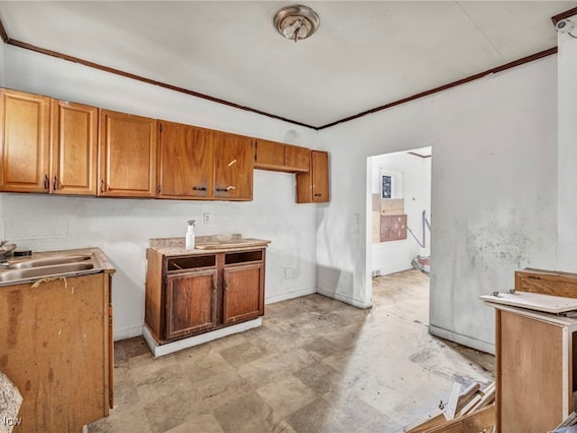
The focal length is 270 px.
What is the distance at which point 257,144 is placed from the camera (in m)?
3.32

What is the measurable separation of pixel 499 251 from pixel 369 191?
162 cm

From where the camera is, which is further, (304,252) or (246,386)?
(304,252)

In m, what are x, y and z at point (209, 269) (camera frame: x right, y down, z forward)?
(-0.78, 0.53, 2.73)

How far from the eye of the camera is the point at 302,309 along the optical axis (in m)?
3.68

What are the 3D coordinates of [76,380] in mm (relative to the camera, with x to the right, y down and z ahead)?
(-1173, 909, 1528)

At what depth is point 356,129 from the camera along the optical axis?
382 centimetres

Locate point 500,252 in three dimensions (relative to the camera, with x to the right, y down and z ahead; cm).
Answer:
(198, 34, 254)

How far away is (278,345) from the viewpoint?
2.70 meters

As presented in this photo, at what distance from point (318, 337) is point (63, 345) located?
2.13 m

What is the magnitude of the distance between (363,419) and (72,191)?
271 cm

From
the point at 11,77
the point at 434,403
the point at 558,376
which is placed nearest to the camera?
the point at 558,376

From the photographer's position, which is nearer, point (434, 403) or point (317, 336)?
point (434, 403)

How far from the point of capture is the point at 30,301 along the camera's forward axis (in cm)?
139

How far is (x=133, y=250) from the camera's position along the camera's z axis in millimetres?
2833

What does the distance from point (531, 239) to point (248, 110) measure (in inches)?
131

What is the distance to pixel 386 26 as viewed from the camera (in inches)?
78.7

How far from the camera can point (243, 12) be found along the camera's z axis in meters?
1.88

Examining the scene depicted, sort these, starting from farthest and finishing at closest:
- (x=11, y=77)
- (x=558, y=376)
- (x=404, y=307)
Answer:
(x=404, y=307)
(x=11, y=77)
(x=558, y=376)

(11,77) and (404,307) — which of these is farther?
(404,307)

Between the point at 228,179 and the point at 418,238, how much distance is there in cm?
499

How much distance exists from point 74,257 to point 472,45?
3632 mm

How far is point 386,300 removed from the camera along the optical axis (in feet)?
13.4
